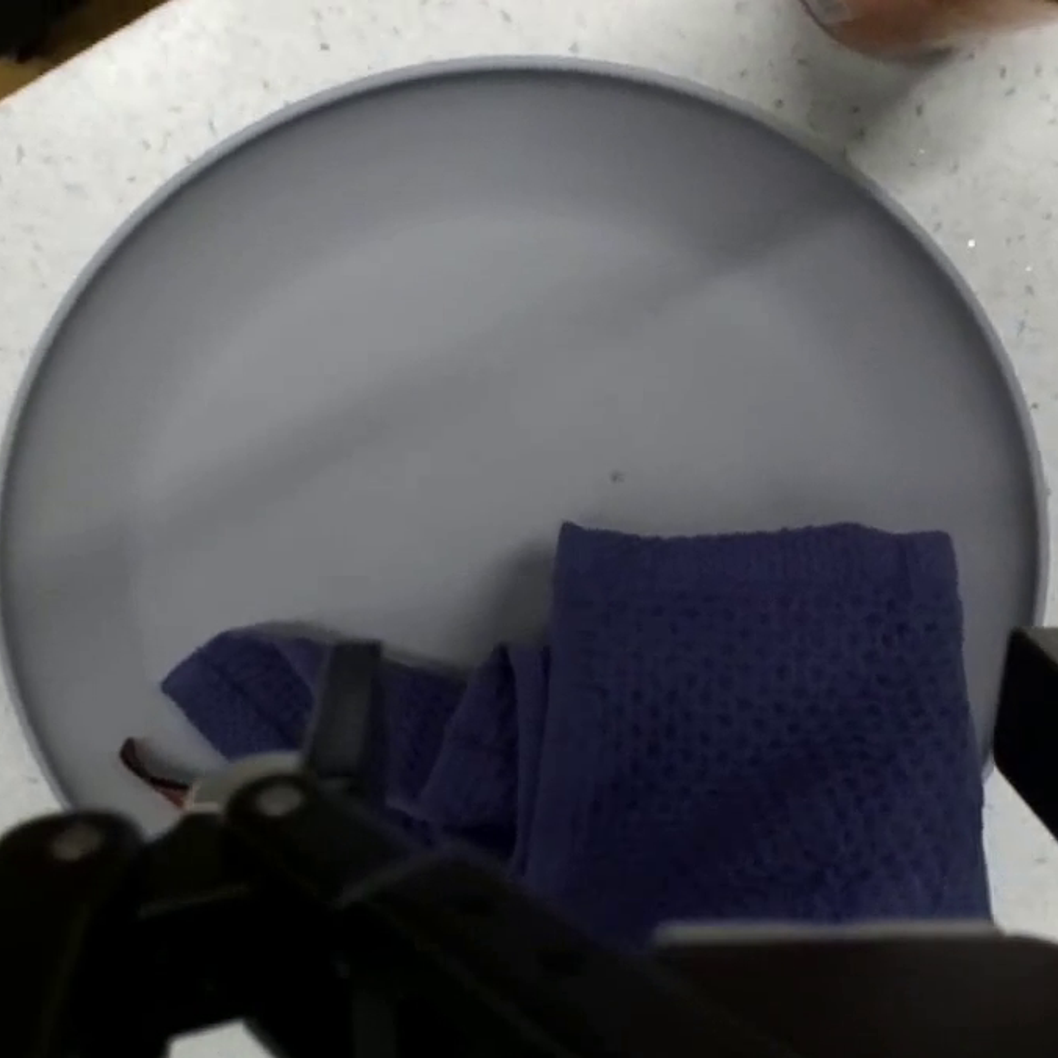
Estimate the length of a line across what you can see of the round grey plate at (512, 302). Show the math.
Actual size ≈ 24.3 cm
Edge pixels: (1, 478), (1006, 367)
Apparent size = sqrt((1006 - 1)^2 + (478 - 367)^2) = 1011 px
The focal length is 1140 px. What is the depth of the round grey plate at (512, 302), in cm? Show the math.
Distance from the camera = focal length * actual size / apparent size = 1140 * 24.3 / 1011 = 27.4 cm
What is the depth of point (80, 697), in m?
0.306
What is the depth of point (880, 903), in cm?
25.2
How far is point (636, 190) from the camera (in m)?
0.266
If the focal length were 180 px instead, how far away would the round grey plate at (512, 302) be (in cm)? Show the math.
Distance from the camera = focal length * actual size / apparent size = 180 * 24.3 / 1011 = 4.3 cm
